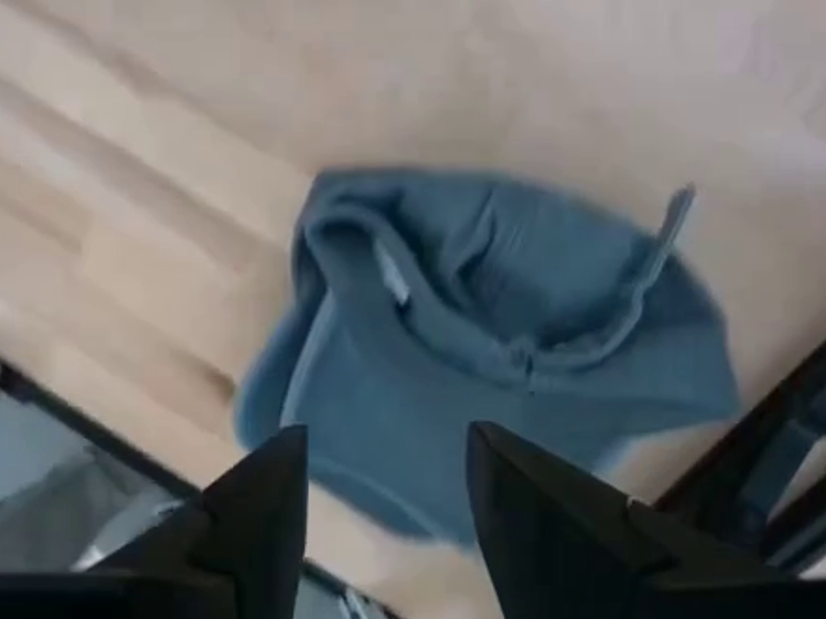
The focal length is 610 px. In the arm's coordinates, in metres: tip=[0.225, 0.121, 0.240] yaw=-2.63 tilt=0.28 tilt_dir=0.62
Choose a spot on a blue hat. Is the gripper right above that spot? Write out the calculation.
Blue hat: at (497, 309)
Spot straight below the gripper: (468, 222)
Gap right in the image ≈ 0.018 m
Gap up in the image ≈ -0.045 m
Image right, in the arm's axes = (cos(yaw), sin(yaw)) = (cos(-2.63), sin(-2.63)) = (-0.872, -0.490)
Image up, in the arm's axes = (-sin(yaw), cos(yaw)) = (0.490, -0.872)
Move = gap right · image right + gap up · image up = 0.018 · (-0.872, -0.490) + (-0.045) · (0.490, -0.872) = (-0.038, 0.030) m
Target = tip + move = (0.225, 0.121) + (-0.038, 0.030) = (0.187, 0.151) m
Length of the move = √((-0.038)² + 0.030²) = 0.048 m
Lined up (within 0.02 m)? 0.048 ≥ 0.02, so no
